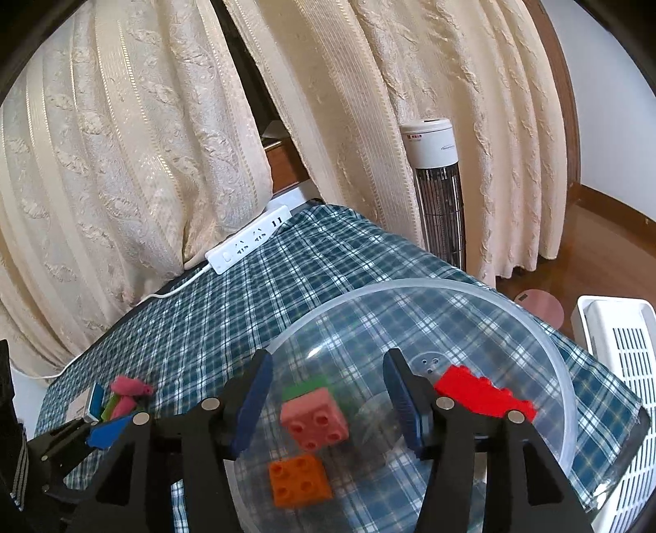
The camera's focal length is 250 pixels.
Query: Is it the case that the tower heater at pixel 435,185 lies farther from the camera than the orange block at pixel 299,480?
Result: Yes.
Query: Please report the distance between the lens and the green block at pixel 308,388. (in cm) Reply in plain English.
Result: The estimated depth of the green block at pixel 308,388 from the camera is 16.5 centimetres.
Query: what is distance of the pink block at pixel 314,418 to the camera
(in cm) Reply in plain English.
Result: The z-distance from the camera to the pink block at pixel 314,418 is 13.6 centimetres.
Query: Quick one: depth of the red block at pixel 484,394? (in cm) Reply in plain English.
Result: Seen from the camera, the red block at pixel 484,394 lies at a depth of 11.0 centimetres.
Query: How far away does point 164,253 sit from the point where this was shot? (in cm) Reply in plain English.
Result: Point 164,253 appears at a camera distance of 42.9 centimetres.
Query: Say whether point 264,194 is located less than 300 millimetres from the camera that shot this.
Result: No.
